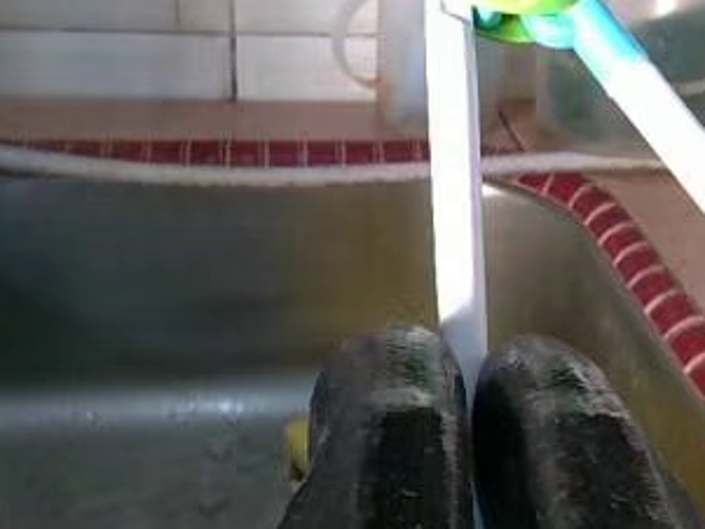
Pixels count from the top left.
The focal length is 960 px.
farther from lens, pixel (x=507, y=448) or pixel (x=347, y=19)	Pixel (x=347, y=19).
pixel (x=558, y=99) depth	18 in.
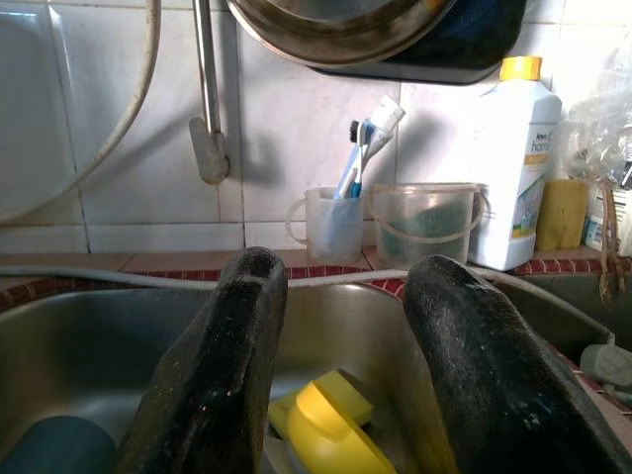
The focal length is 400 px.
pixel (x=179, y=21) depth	17 in.
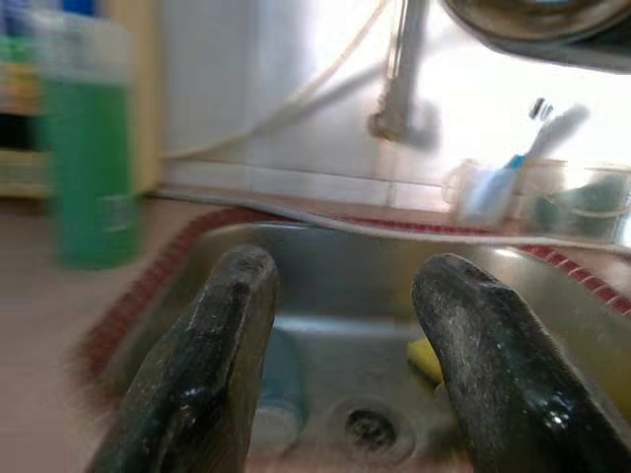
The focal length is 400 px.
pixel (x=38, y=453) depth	6 in.
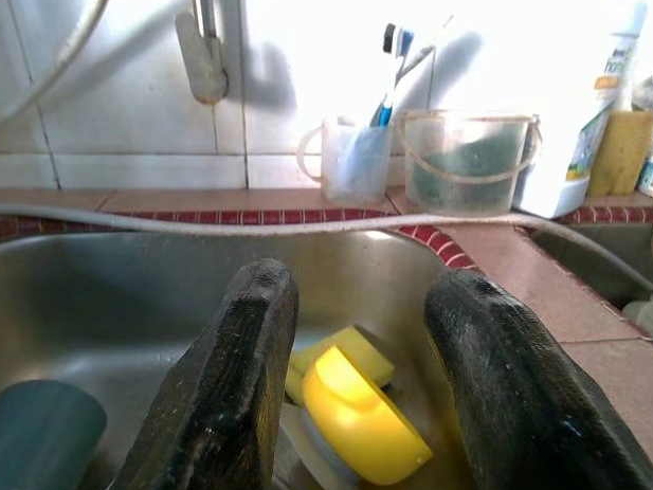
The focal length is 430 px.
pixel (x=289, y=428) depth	12 in.
